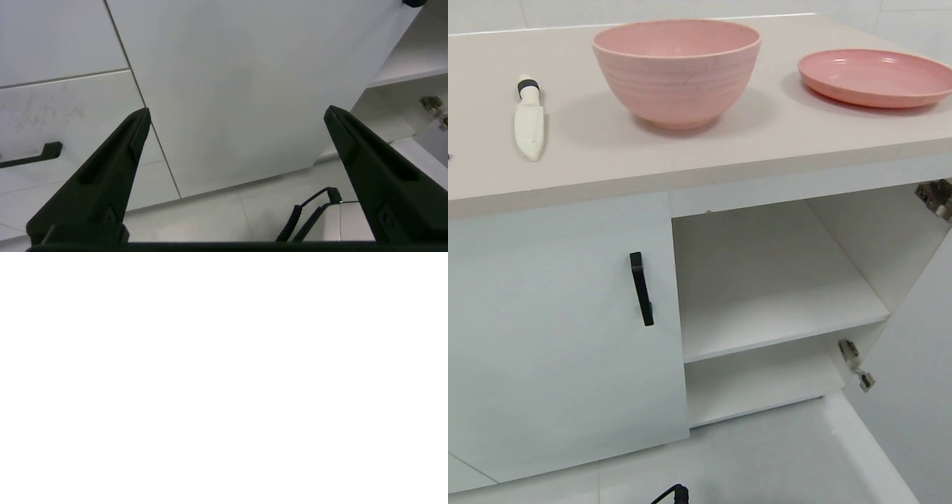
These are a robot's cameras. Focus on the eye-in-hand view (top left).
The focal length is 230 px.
Input: What's the depth of the shut white cabinet door at (245,84) in this frame (millimetres)?
Output: 342
Input: does the surface at (128,69) sit further than 160 mm away from the lens
(Y/N)
Output: Y.
Input: What's the z-distance of the surface at (141,225) from the camera (millimetres)?
Output: 674
Input: Say the depth of the surface at (82,232). [millimetres]
Output: 63
Input: What's the range from the camera to the surface at (115,166) (millimetres)?
Output: 86
Input: The surface at (252,123) or the surface at (138,194), which one's closer?
Output: surface at (252,123)
